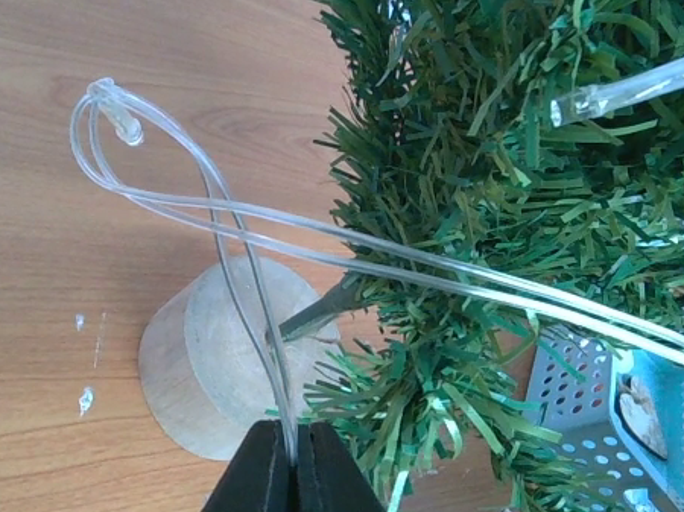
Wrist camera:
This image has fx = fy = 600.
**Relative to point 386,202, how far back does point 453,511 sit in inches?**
7.9 inches

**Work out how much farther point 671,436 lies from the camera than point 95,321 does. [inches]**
13.6 inches

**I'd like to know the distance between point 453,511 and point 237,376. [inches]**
8.1 inches

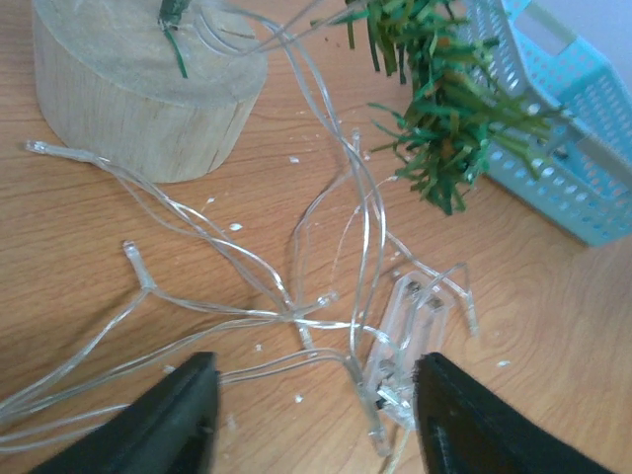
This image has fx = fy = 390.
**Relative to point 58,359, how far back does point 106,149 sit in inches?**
1.3 inches

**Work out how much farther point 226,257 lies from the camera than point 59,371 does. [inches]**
2.1 inches

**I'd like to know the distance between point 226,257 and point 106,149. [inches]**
2.7 inches

